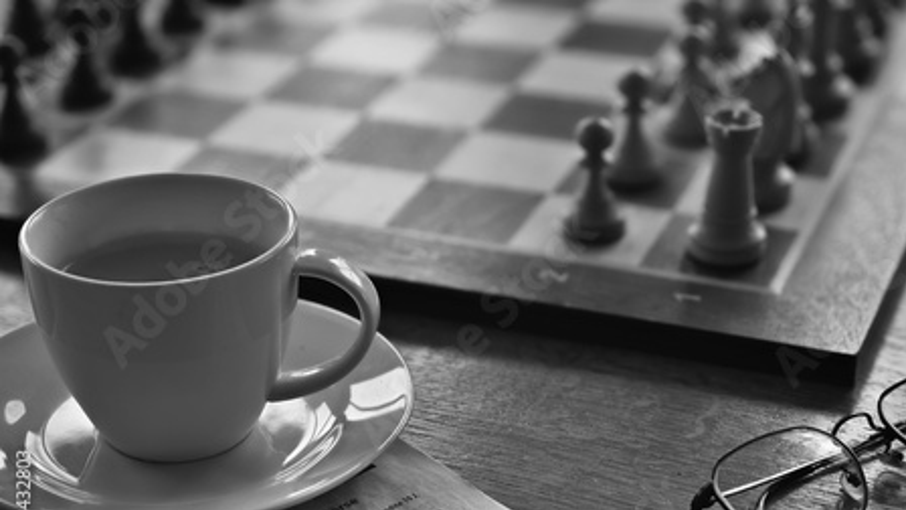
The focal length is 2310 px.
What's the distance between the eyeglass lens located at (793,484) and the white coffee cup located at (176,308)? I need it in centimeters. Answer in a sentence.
The distance is about 19.4 centimeters.
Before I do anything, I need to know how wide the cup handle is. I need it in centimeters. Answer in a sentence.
I'd estimate 2.9 centimeters.
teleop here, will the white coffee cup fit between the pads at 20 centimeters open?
yes
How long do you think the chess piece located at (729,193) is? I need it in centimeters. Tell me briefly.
Around 5.7 centimeters long.
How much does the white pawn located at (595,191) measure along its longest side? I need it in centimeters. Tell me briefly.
Roughly 4.6 centimeters.
